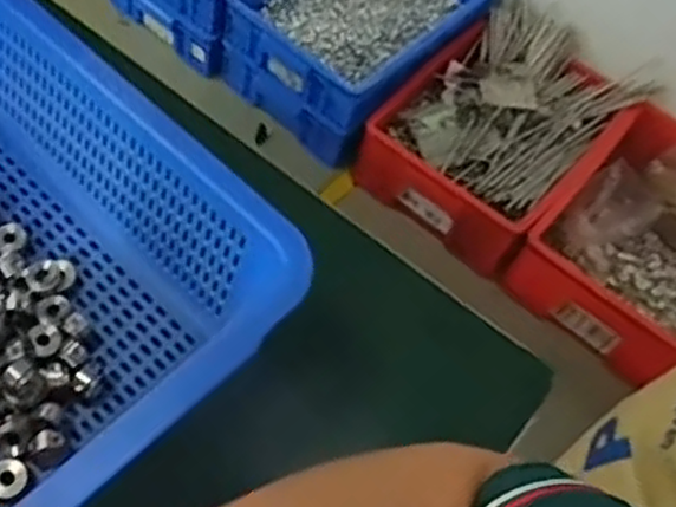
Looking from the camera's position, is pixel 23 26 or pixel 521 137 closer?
pixel 23 26

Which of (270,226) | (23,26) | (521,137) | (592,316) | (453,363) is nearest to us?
(270,226)

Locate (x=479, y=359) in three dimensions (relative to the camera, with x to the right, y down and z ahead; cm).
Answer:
(8.1, 6.2, 51.9)

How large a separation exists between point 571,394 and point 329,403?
1.066 m

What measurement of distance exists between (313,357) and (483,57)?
131.7cm

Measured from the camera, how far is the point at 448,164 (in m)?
1.520

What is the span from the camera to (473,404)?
1.717 feet

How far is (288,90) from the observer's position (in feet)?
5.054

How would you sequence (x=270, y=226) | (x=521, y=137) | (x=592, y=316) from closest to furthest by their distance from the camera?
1. (x=270, y=226)
2. (x=592, y=316)
3. (x=521, y=137)

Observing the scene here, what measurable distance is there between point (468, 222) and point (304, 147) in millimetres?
361

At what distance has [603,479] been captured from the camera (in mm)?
1121

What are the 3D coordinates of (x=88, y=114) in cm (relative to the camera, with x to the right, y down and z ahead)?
(-14.2, -8.0, 46.6)

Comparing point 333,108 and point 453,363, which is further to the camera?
point 333,108

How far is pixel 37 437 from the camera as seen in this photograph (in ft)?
1.381

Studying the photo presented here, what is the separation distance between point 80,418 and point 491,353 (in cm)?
24.0

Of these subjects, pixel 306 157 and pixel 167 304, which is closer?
pixel 167 304

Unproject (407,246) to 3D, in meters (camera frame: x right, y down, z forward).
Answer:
(0.126, -0.014, 1.640)

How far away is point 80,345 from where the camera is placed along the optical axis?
45.0 cm

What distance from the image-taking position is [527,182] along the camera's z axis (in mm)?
1489

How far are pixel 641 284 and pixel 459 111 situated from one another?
429 mm

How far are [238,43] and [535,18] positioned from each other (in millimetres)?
609

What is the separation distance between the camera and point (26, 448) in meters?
0.419

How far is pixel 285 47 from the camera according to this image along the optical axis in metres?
1.505
